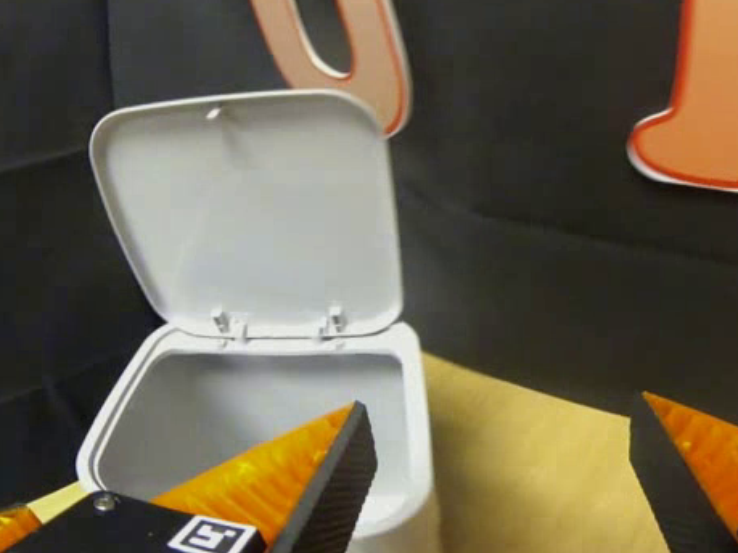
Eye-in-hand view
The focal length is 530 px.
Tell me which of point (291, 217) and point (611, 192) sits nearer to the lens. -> point (291, 217)
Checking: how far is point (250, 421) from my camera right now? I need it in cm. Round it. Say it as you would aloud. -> forty-nine centimetres
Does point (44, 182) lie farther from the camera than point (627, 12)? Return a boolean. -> true
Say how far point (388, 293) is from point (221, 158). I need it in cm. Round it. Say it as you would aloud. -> fifteen centimetres
